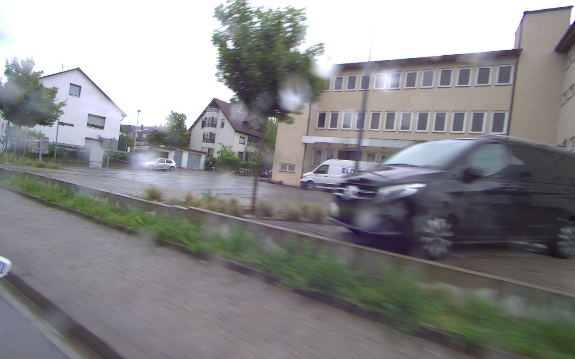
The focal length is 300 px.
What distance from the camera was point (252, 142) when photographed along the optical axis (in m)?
57.8

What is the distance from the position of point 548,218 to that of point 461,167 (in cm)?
206

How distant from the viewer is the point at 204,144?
177 feet

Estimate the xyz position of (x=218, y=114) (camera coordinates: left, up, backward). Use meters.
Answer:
(12.77, 12.73, -53.34)

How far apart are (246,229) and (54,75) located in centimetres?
3749

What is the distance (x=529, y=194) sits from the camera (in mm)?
4530

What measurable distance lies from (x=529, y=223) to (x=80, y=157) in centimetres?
3503

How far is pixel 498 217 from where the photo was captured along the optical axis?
14.2 ft

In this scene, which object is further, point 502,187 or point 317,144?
point 317,144

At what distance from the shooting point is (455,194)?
399cm

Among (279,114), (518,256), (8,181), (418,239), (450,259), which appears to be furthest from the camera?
(8,181)

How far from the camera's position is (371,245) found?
15.2 ft

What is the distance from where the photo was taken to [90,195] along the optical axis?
25.8ft

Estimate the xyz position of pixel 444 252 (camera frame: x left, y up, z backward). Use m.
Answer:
(-2.10, -0.84, -3.99)

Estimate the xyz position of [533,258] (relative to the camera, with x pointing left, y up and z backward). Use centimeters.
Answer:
(-421, -117, -508)

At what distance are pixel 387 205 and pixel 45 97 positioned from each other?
19.6 meters

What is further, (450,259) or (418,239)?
(450,259)

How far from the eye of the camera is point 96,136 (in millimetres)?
34827

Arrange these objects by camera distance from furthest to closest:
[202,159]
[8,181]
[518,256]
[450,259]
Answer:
1. [202,159]
2. [8,181]
3. [518,256]
4. [450,259]

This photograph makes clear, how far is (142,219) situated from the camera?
19.3ft

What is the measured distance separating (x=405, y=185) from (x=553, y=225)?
3092 mm

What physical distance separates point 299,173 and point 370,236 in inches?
874

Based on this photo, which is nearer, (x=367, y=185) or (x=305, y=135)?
(x=367, y=185)
